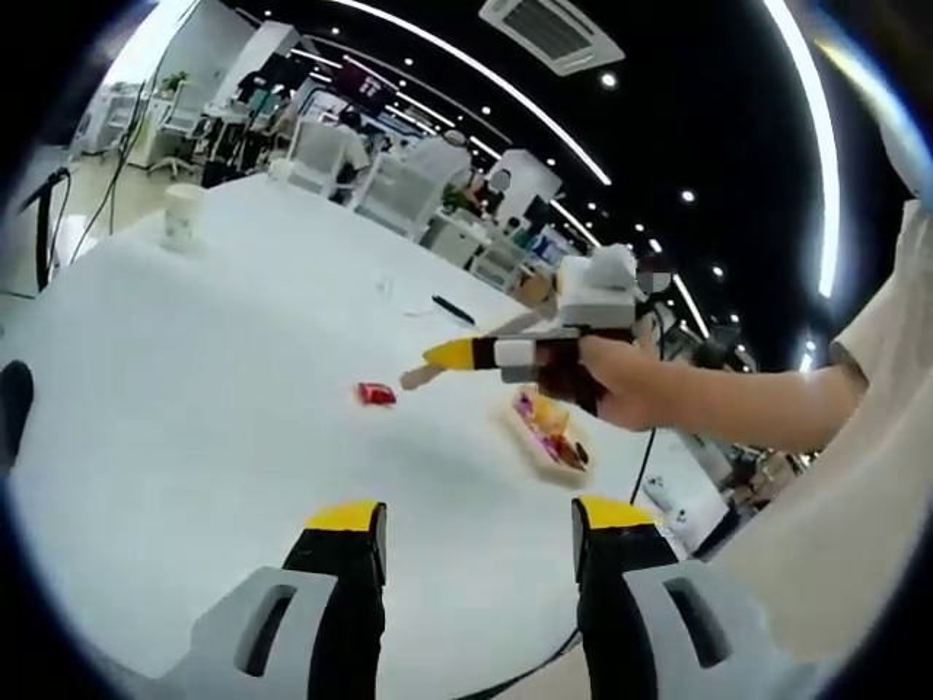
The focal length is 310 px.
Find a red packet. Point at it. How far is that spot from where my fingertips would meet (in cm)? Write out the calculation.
Where the fingertips would meet: at (467, 477), depth ≈ 12.4 cm
Red packet: at (373, 394), depth ≈ 33.6 cm
Ahead = object depth - fingertip depth = 33.6 - 12.4 = 21.2 cm
Right of the fingertips ≈ -11.0 cm
Down from the fingertips ≈ -0.9 cm
Straight-line distance = √(ahead² + right² + down²) = √(21.2² + (-11.0)² + (-0.9)²) = 23.9 cm
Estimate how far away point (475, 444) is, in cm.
40.0
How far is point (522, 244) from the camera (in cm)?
390.3
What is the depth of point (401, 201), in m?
1.734
